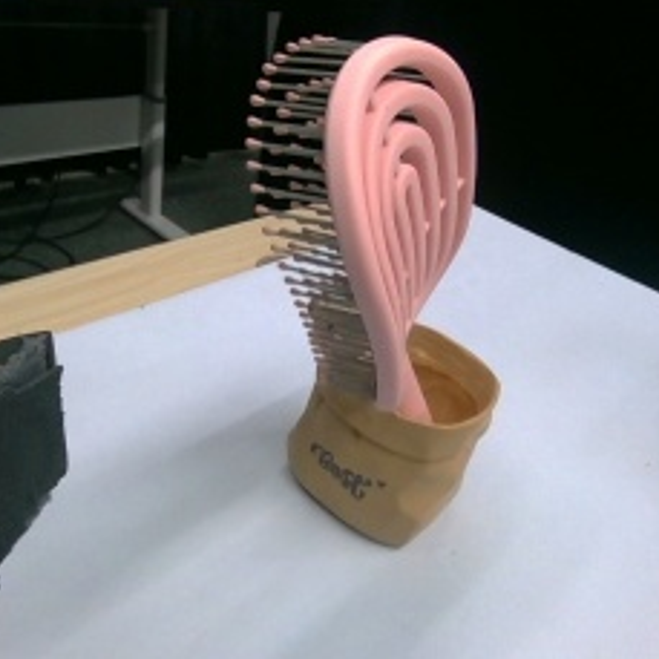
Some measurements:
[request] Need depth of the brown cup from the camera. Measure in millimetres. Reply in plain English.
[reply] That's 259 millimetres.
